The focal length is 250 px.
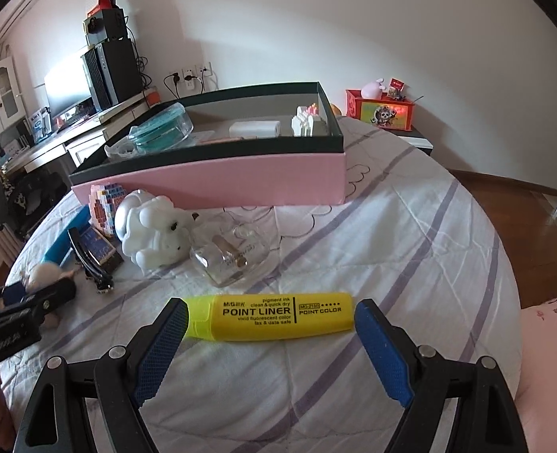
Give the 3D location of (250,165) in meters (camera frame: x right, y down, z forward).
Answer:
(-0.020, -0.045, 0.177)

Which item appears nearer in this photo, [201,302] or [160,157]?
[201,302]

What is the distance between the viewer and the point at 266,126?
227mm

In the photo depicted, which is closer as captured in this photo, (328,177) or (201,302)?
(201,302)

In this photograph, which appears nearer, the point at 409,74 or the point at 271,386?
the point at 271,386

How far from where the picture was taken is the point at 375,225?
0.169 meters

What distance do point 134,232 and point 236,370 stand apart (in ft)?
0.341

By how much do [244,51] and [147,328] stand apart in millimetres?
1383

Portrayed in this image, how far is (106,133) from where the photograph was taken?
2.746 feet

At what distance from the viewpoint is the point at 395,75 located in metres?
1.072

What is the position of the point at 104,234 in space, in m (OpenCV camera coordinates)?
(-0.161, 0.005, 0.185)

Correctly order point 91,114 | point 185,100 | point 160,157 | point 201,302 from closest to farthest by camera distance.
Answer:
point 201,302 → point 160,157 → point 185,100 → point 91,114

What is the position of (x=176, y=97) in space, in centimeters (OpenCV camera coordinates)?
(-58.4, -76.4, 120.6)

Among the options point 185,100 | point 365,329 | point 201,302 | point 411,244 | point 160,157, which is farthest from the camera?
point 185,100

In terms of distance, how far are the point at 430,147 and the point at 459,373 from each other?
4.008ft

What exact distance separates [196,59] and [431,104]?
1388 millimetres

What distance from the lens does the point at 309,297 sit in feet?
0.397

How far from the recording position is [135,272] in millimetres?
158

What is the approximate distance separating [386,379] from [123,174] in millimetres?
237

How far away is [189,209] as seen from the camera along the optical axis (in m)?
0.209

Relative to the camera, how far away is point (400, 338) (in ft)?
0.251

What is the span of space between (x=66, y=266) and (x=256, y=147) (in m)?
0.209

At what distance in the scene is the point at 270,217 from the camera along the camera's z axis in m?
0.189
